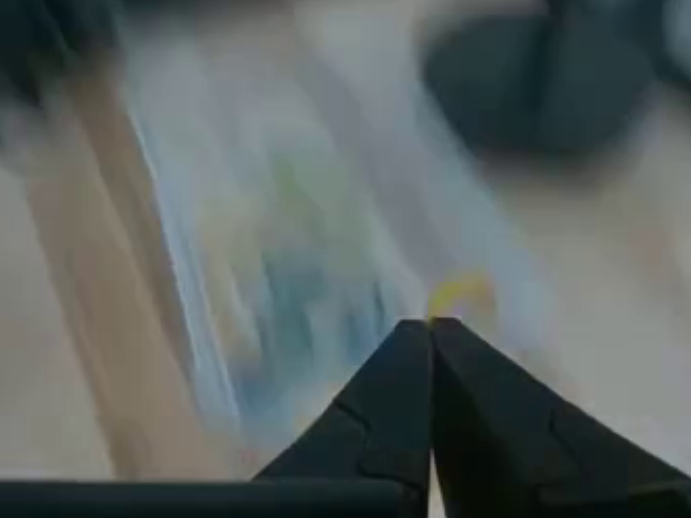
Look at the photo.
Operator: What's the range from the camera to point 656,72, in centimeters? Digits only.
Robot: 42.0
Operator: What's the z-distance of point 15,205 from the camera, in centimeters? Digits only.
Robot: 38.7
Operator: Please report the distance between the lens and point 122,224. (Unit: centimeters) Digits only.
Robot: 38.1
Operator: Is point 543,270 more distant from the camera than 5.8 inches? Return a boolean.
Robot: true
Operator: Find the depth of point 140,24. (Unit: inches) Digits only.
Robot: 18.3
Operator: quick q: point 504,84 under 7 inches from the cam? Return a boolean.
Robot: false
